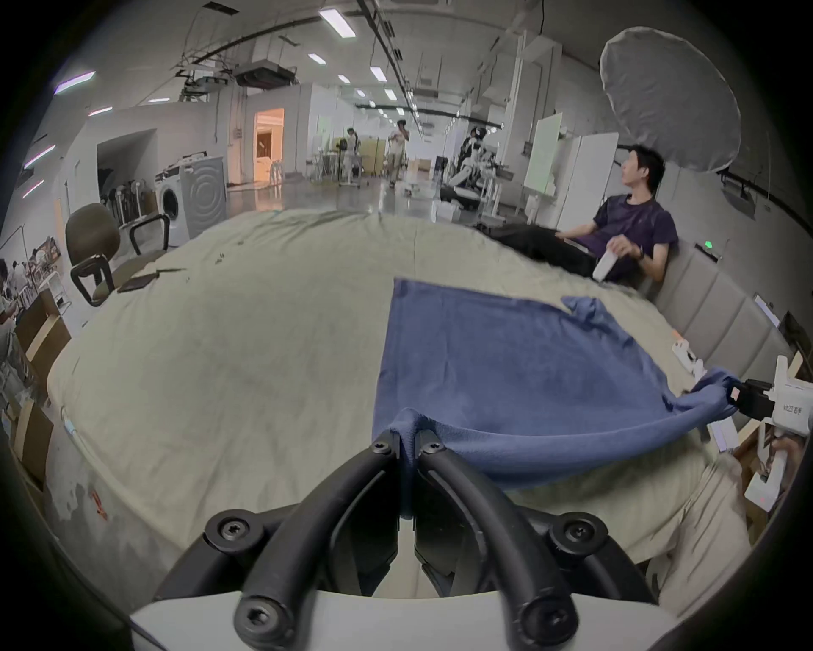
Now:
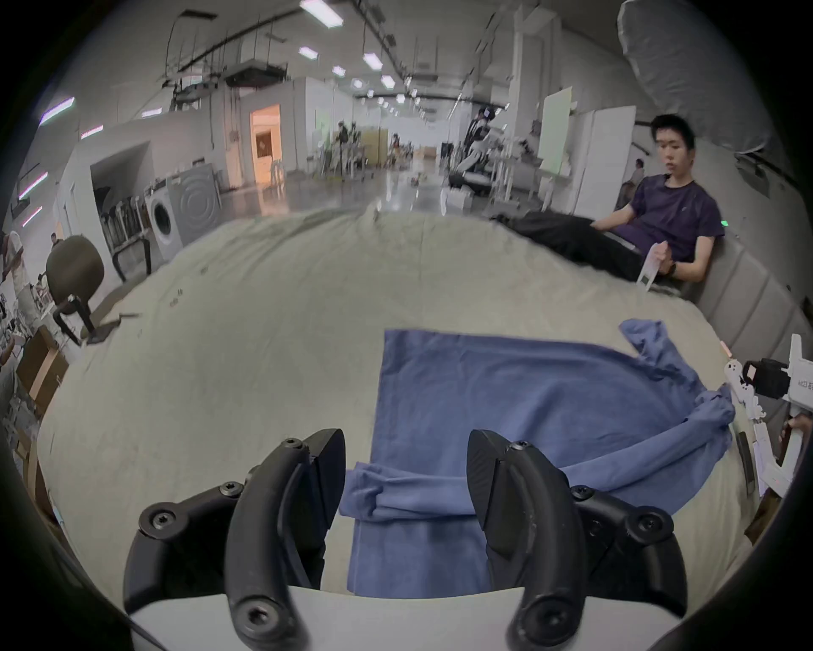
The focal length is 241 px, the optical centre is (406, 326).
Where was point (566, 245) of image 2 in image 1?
[527, 246]
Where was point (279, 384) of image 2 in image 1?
[325, 304]
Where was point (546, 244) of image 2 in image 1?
[512, 246]
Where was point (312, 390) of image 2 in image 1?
[349, 308]
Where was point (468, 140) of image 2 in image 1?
[461, 156]
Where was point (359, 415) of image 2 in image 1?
[379, 319]
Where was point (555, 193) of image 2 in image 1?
[540, 210]
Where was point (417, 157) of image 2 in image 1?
[411, 169]
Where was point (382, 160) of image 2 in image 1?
[378, 169]
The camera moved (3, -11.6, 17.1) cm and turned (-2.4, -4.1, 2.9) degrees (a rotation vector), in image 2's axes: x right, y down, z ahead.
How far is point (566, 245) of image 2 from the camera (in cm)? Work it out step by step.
Match in image 1: (527, 246)
Lens distortion: too large to triangulate
Depth ~ 54.2 cm
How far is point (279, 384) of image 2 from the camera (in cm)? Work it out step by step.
Match in image 1: (325, 304)
Lens distortion: too large to triangulate
Depth ~ 24.9 cm
